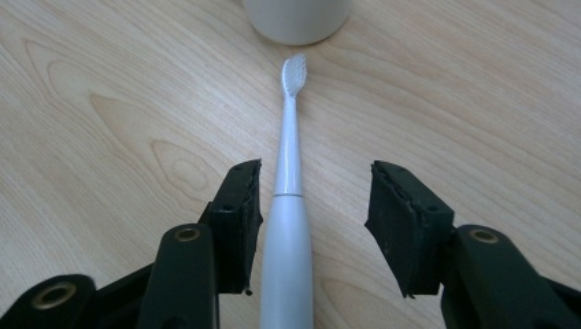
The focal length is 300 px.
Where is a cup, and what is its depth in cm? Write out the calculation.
Position in the image: (295, 22)
Endpoints: (251, 22), (343, 22)
Size in pixels = 343 - 251 = 92 px
Actual size ≈ 5.7 cm
Distance = focal length · actual size / size in pixels = 300 · 5.7 / 92 = 18.6 cm
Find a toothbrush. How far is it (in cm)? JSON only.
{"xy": [287, 257], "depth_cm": 13.7}
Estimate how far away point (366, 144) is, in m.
0.171
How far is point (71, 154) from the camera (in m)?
0.181
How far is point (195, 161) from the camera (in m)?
0.175
